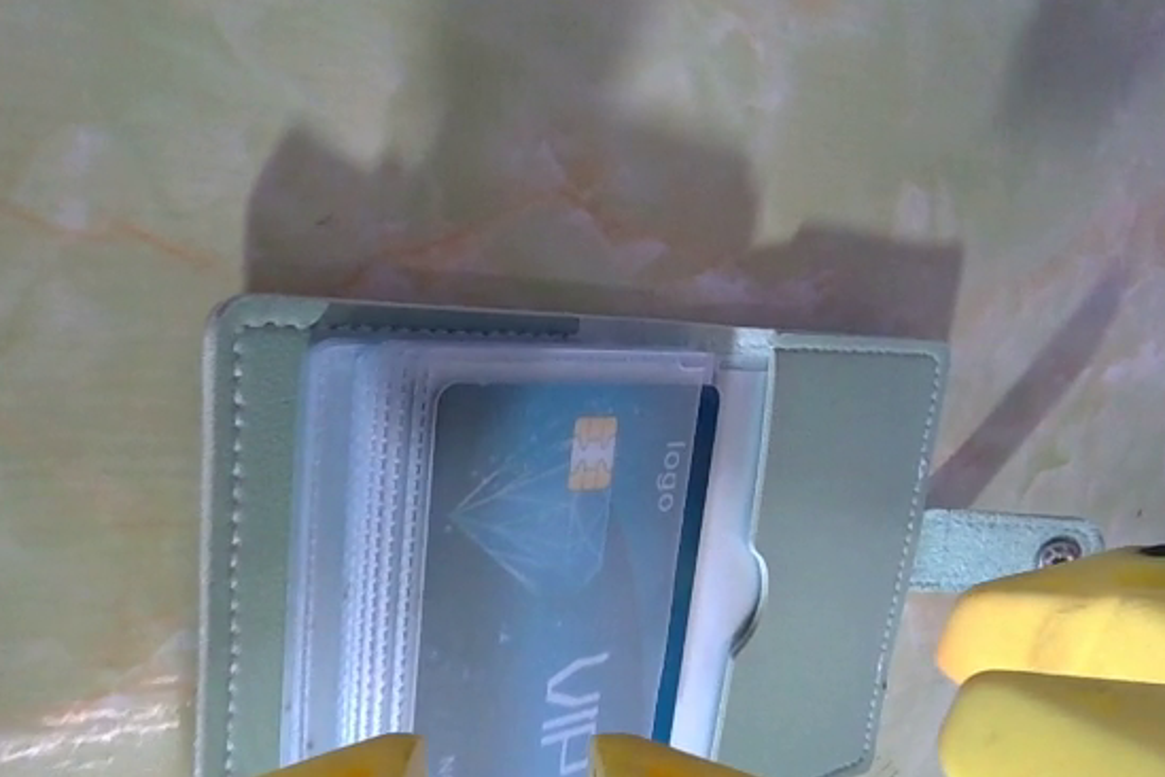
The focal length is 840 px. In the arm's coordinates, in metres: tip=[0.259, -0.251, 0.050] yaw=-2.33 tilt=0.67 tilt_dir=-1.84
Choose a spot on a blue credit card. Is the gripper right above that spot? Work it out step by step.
Blue credit card: at (550, 591)
Spot straight below the gripper: (409, 649)
Error right in the image ≈ 0.022 m
Error up in the image ≈ 0.004 m
Image right, in the arm's axes = (cos(yaw), sin(yaw)) = (cos(-2.33), sin(-2.33)) = (-0.688, -0.725)
Image up, in the arm's axes = (-sin(yaw), cos(yaw)) = (0.725, -0.688)
Move = error right * image right + error up * image up = 0.022 * (-0.688, -0.725) + 0.004 * (0.725, -0.688) = (-0.012, -0.019) m
Goal = tip + move = (0.259, -0.251) + (-0.012, -0.019) = (0.247, -0.270) m
Length of the move = sqrt((-0.012)^2 + (-0.019)^2) = 0.022 m
Lined up (within 0.02 m)? 0.022 >= 0.02, so no
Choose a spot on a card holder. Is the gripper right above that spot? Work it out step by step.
Card holder: at (847, 548)
Spot straight below the gripper: (409, 649)
Error right in the image ≈ 0.109 m
Error up in the image ≈ -0.006 m, ignoring height (the point only appears above the landing spot because of the viewpoint)
Image right, in the arm's axes = (cos(yaw), sin(yaw)) = (cos(-2.33), sin(-2.33)) = (-0.688, -0.725)
Image up, in the arm's axes = (-sin(yaw), cos(yaw)) = (0.725, -0.688)
Move = error right * image right + error up * image up = 0.109 * (-0.688, -0.725) + (-0.006) * (0.725, -0.688) = (-0.079, -0.075) m
Goal = tip + move = (0.259, -0.251) + (-0.079, -0.075) = (0.180, -0.326) m
Length of the move = sqrt((-0.079)^2 + (-0.075)^2) = 0.109 m
Lined up (within 0.02 m)? 0.109 >= 0.02, so no
